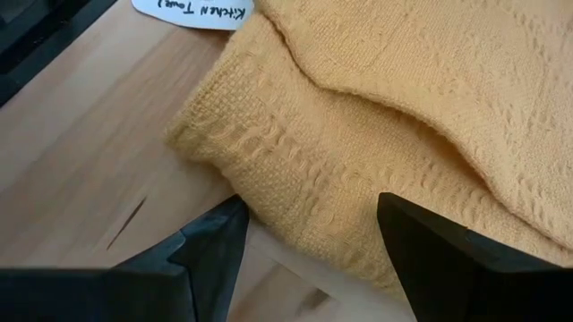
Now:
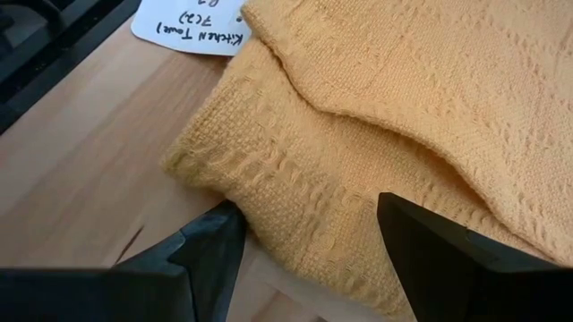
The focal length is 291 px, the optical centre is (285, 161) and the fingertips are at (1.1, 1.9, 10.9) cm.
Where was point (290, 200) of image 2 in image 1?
[287, 175]
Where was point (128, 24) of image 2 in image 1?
out of view
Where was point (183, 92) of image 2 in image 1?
[183, 66]
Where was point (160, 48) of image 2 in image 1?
[161, 22]
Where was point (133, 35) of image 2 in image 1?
[134, 8]
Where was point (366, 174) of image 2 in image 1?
[366, 152]
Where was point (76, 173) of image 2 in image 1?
[77, 146]
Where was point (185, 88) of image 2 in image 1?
[186, 63]
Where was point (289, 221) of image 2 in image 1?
[287, 195]
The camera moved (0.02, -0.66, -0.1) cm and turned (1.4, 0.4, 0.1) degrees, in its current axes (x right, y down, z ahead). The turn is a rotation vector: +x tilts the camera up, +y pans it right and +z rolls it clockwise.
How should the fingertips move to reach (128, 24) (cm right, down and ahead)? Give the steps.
Same point in image 1: out of view, so can't triangulate
Estimated depth ≈ 11.4 cm
Right of the camera = (x − centre x) × depth ÷ focal length = (128 − 285) × 11.4 ÷ 291 = -6.2 cm
Down from the camera = (y − centre y) × depth ÷ focal length = (24 − 161) × 11.4 ÷ 291 = -5.4 cm
Offset = (right, down, depth) − fingertips = (-6.2, -5.4, 11.4) − (1.1, 1.9, 10.9) = (-7.3, -7.3, 0.5) cm
Between the fingers? no
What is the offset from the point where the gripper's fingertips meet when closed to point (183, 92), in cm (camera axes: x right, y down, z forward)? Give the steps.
Same point in image 1: (183, 66)
Lens distortion: small
With the camera's turn undone = (183, 66) rotated by (-1.4, -0.4, -0.1) degrees = (181, 74)
Disparity in y = 74 − 92 = -18 px
Pixels from centre = 74 − 161 = -87 px
Depth = (focal length × move down − pixels from centre × move ahead) ÷ disparity = (291 × (-0.66) − (-87) × (-0.1)) ÷ (-18) = (-192.06 − 8.7) ÷ (-18) = -200.76 ÷ (-18) = 11.2 cm
Right of the camera = (x − centre x) × depth ÷ focal length = (183 − 285) × 11.2 ÷ 291 = -3.9 cm
Down from the camera = (y − centre y) × depth ÷ focal length = (92 − 161) × 11.2 ÷ 291 = -2.7 cm
Offset = (right, down, depth) − fingertips = (-3.9, -2.7, 11.2) − (1.1, 1.9, 10.9) = (-5.0, -4.6, 0.3) cm
Between the fingers? no
